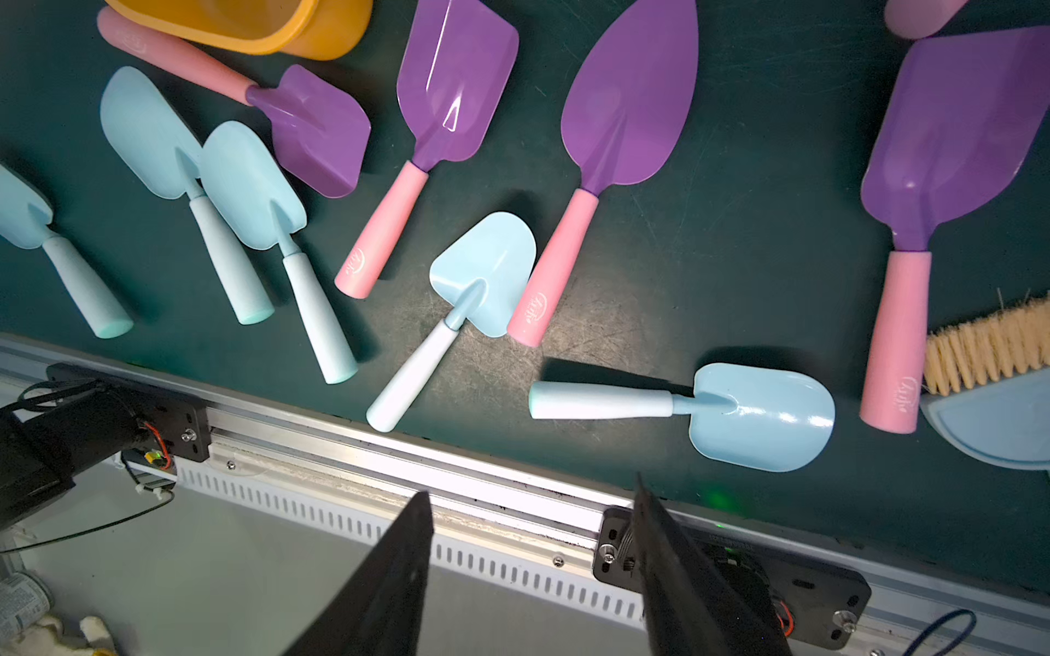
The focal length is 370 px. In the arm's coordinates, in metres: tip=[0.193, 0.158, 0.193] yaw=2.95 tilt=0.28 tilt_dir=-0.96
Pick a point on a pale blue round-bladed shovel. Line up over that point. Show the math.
Pale blue round-bladed shovel: at (762, 417)
Going straight down, the gripper lands at: (580, 314)
Offset right in the image ~ 0.125 m
Offset up in the image ~ -0.055 m
Image right, in the arm's axes = (cos(yaw), sin(yaw)) = (cos(2.95), sin(2.95)) = (-0.982, 0.190)
Image up, in the arm's axes = (-sin(yaw), cos(yaw)) = (-0.190, -0.982)
Move = offset right * image right + offset up * image up = 0.125 * (-0.982, 0.190) + (-0.055) * (-0.190, -0.982) = (-0.112, 0.078) m
Goal = tip + move = (0.193, 0.158) + (-0.112, 0.078) = (0.081, 0.236) m
Distance to move = sqrt((-0.112)**2 + 0.078**2) = 0.136 m
Lined up already (within 0.02 m)? 0.136 >= 0.02, so no
